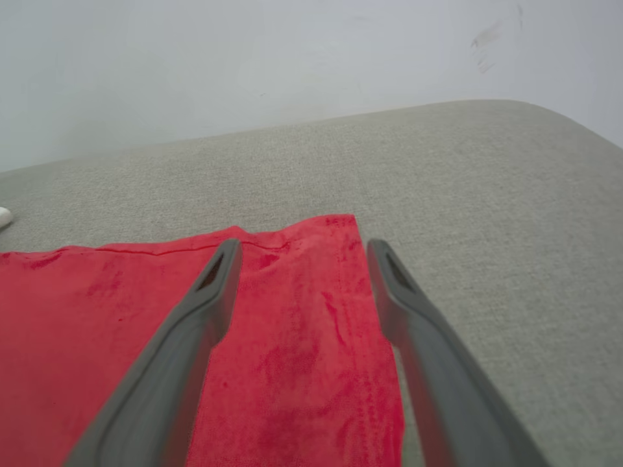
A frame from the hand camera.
[request] What distance is the surface at (376, 447) from the camera at in metres?
[reply] 0.119 m.
[request] Judging by depth only, is the pale wall at (210, 65) nearer to the viewer than the hem at (301, 338)?
[reply] No.
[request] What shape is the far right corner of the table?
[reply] The corner is rounded.
[request] I wonder if the surface at (347, 275) is further away from the camera than the surface at (538, 199).
[reply] No.
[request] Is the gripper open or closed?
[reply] It is open.
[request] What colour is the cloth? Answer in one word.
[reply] Red
